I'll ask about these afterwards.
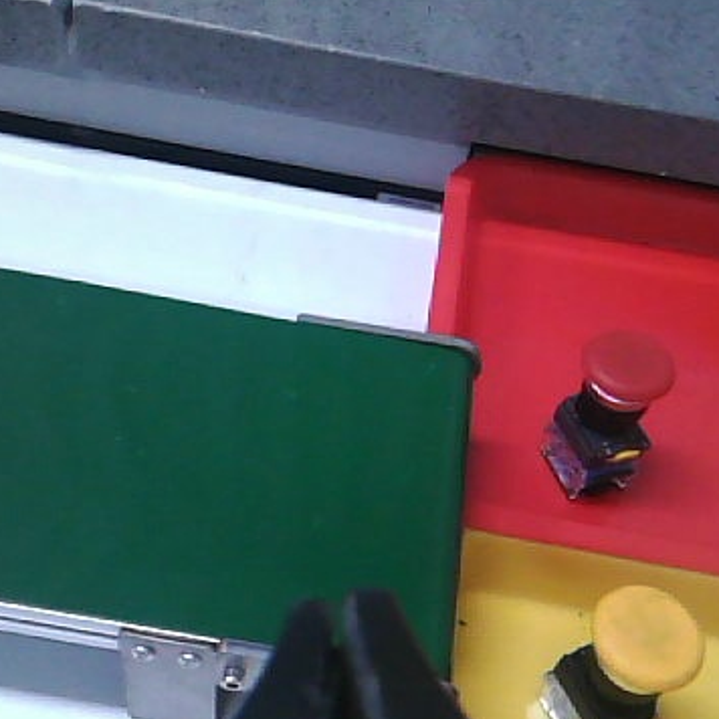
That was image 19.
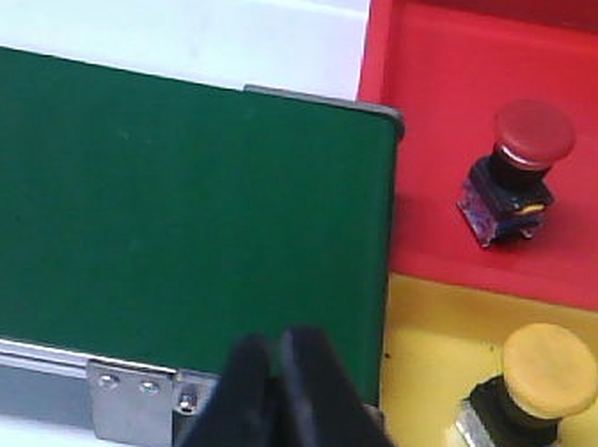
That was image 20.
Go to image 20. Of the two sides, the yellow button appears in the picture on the right.
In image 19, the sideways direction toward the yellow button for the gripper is right.
